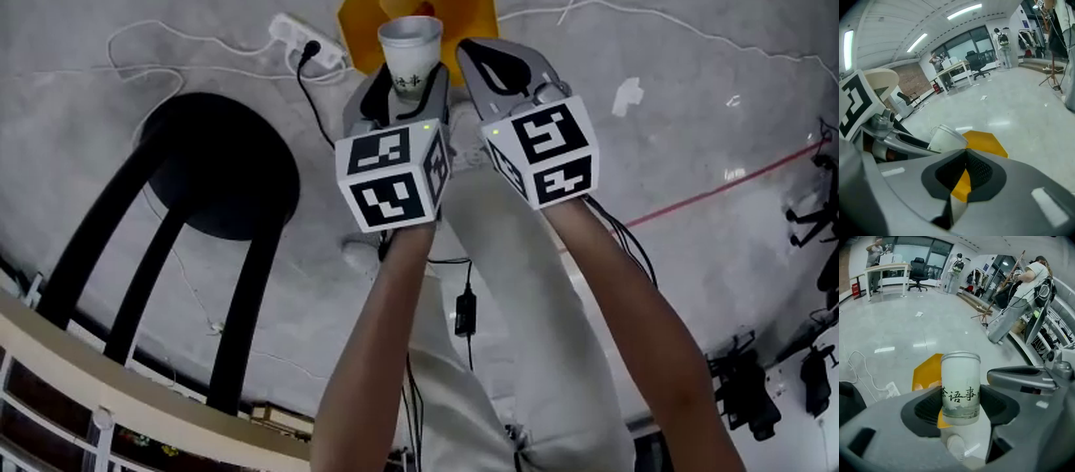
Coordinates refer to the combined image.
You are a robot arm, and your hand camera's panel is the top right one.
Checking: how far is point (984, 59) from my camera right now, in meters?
~2.89m
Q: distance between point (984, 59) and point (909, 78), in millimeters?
~4190mm
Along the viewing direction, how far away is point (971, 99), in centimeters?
~118cm
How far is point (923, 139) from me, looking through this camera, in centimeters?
~90cm
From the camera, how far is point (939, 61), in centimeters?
~218cm
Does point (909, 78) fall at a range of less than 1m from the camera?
no
